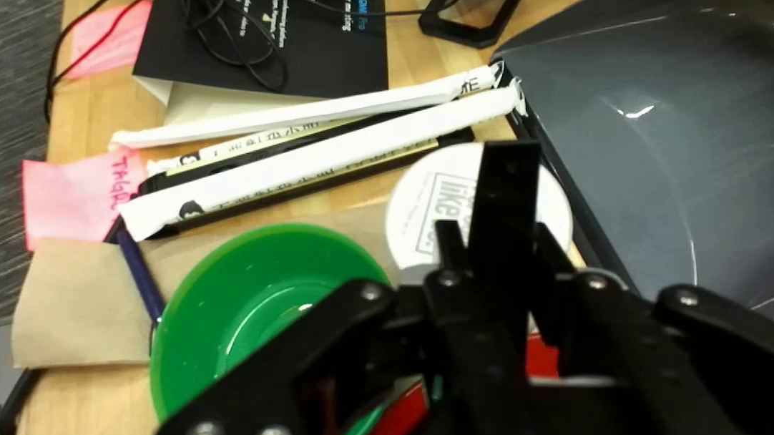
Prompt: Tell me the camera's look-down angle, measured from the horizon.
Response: About 62°.

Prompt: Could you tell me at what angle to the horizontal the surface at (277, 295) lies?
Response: About 25°.

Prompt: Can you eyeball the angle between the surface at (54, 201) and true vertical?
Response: About 53°.

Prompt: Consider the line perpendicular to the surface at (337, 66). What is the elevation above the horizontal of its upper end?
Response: About 69°.

